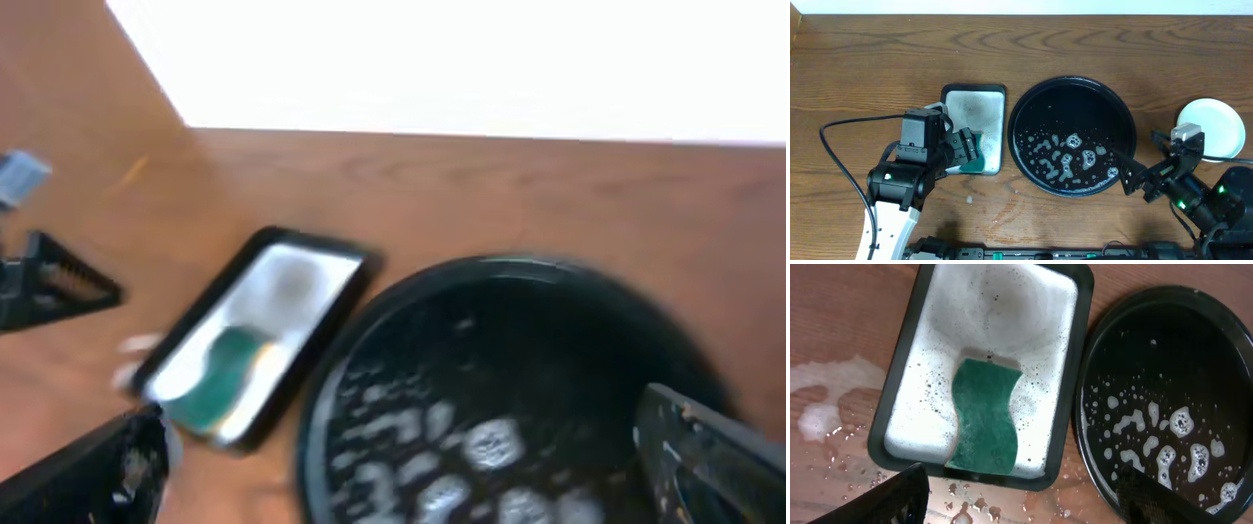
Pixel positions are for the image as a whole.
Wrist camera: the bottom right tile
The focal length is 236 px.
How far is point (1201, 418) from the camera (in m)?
0.352
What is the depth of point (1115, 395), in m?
0.315
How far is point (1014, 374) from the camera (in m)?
0.254
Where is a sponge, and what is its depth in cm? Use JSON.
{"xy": [983, 420], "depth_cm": 24.2}
